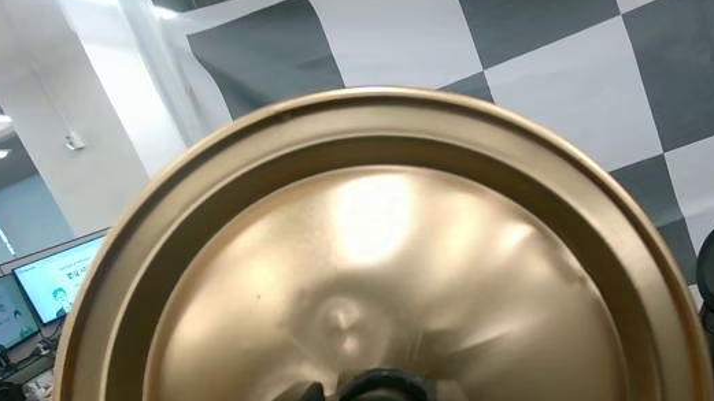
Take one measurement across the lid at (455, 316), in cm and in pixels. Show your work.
Real span ≈ 16.7 cm
Endpoints: (85, 285), (702, 337)
Apparent span = √((702 - 85)² + (337 - 285)²) = 619 px
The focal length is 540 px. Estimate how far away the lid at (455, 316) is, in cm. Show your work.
Distance = focal length × real span / apparent span = 540 × 16.7 / 619 = 14.6 cm
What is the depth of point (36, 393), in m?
2.615
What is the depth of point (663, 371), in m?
0.142
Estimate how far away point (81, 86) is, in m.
3.956
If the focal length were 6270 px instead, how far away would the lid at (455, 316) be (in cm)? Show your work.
Distance = focal length × real span / apparent span = 6270 × 16.7 / 619 = 169.2 cm
